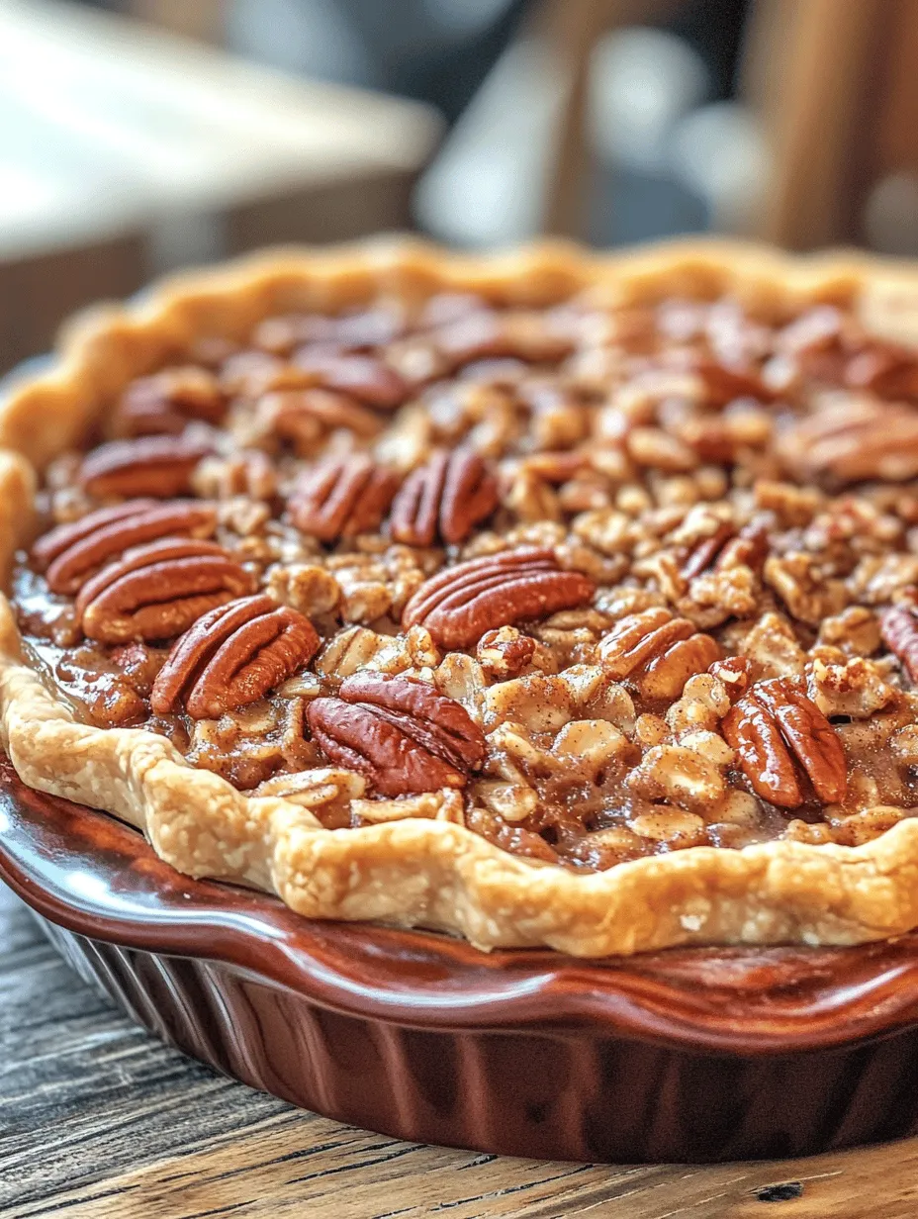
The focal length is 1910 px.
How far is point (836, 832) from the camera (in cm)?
30.8
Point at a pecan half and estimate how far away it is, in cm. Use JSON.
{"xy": [494, 595], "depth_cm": 34.0}
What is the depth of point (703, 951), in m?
0.294
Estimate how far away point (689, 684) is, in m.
0.328
